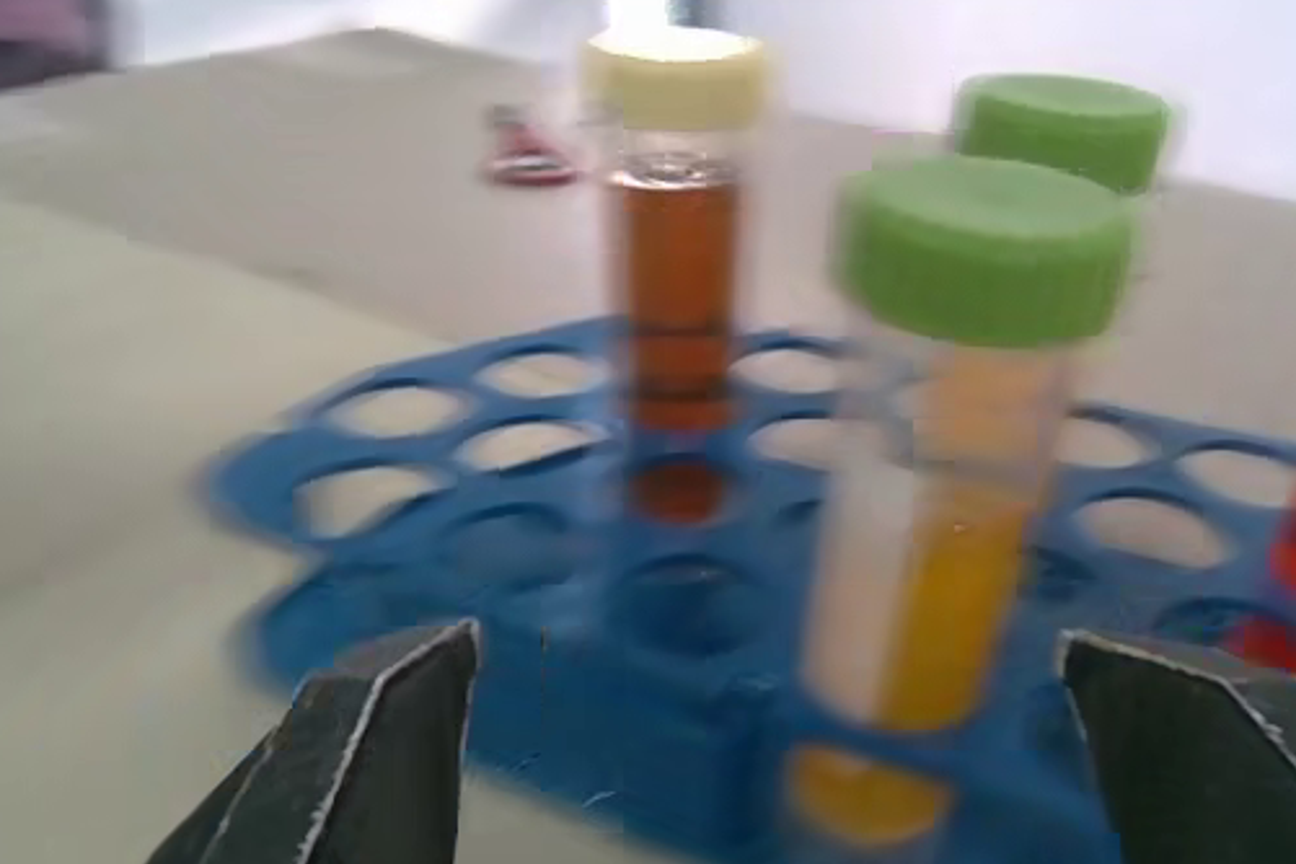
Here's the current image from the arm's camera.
For the green cap near <968, 252> versus the cream cap near <681, 78> in the camera frame, the vertical direction is down.
The side of the image the cream cap near <681, 78> must move toward to reach the green cap near <968, 252> is the right.
the depth move for the green cap near <968, 252> to reach the cream cap near <681, 78>, relative to the camera, is farther
